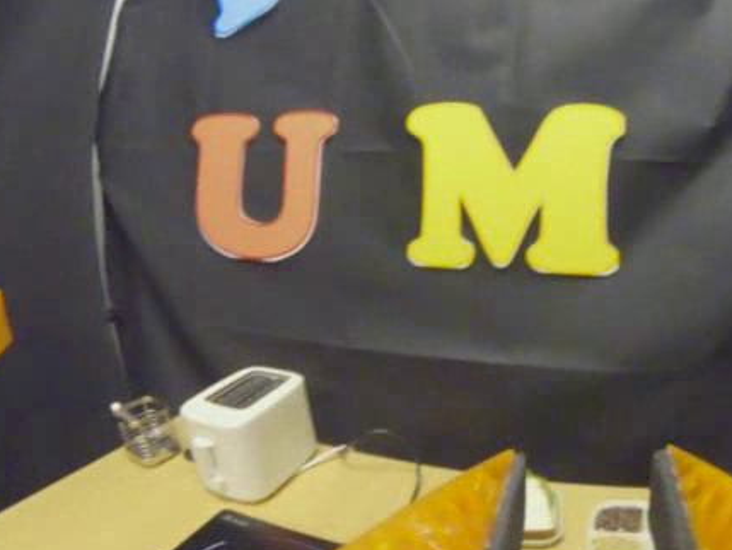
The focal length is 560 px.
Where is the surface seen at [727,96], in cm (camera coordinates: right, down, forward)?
(57.1, -34.0, 71.0)

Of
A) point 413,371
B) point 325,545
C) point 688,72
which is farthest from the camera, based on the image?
point 413,371

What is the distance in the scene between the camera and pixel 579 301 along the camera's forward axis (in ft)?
2.801

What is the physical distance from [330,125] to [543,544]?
0.832m

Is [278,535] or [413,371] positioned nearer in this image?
[278,535]

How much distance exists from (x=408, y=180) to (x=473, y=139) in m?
0.138

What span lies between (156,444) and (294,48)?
81.9 centimetres

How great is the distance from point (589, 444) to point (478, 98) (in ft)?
2.380

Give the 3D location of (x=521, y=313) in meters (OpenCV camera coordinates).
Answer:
(0.258, 0.075, 0.894)

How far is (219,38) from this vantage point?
972mm

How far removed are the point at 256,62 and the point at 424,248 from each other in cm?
51.4

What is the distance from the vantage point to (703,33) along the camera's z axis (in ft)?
2.355

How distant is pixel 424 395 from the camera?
964mm

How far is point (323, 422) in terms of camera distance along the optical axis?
992 millimetres

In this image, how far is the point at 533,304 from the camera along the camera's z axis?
88.6 cm

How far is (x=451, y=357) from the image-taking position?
93.9 cm

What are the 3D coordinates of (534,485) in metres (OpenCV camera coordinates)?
(0.223, 0.356, 0.730)

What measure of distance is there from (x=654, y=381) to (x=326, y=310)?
0.583 metres

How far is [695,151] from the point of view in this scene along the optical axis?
0.748 m

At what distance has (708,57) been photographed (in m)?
0.719

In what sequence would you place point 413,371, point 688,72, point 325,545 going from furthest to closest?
point 413,371
point 688,72
point 325,545

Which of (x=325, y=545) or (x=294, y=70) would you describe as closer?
(x=325, y=545)

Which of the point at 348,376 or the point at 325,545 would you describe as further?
the point at 348,376
